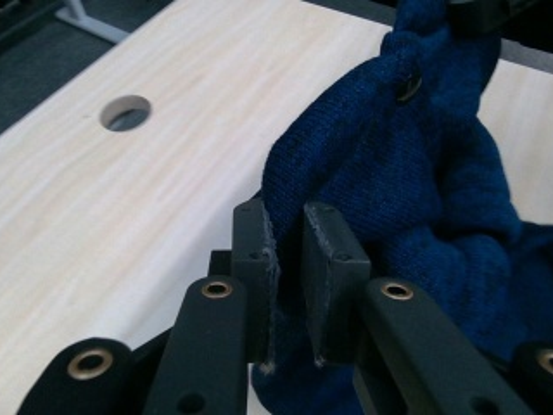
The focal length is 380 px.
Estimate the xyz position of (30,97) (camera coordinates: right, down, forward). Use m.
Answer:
(-1.036, -0.462, 1.499)

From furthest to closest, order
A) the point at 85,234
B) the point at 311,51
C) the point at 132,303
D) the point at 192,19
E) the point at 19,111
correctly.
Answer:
1. the point at 19,111
2. the point at 192,19
3. the point at 311,51
4. the point at 85,234
5. the point at 132,303

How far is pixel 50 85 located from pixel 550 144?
1765 mm

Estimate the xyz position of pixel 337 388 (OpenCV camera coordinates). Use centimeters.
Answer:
(2.3, 6.8, 14.2)

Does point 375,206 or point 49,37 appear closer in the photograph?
point 375,206

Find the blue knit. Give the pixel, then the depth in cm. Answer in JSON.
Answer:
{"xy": [393, 180], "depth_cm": 12.0}

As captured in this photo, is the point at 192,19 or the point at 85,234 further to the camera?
the point at 192,19

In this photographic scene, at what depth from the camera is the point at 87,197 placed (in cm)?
29.8

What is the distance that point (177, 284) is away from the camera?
0.848ft

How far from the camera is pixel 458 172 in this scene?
17.8 centimetres

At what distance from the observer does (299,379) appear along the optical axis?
0.142 metres

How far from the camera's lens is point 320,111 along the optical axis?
0.097 m

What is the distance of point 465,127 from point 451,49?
3.4 cm

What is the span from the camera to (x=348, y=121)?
0.323 feet

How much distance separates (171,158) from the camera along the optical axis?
32.0 centimetres

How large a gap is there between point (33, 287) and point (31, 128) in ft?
0.559

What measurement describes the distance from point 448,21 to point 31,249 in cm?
30.2

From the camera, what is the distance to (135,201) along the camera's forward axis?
0.296m
